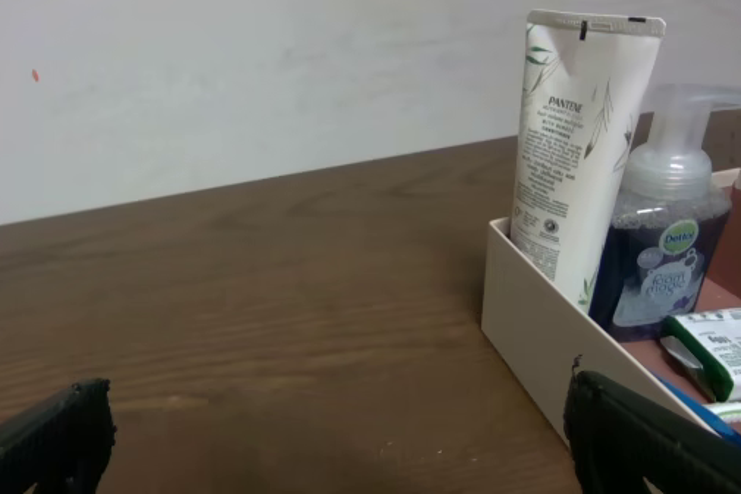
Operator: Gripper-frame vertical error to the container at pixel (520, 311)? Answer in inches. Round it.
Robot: Move the gripper 4 in down.
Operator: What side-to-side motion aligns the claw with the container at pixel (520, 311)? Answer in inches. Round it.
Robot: Just about 4 in right.
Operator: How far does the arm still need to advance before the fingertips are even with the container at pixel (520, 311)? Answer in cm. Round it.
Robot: Still 16 cm.
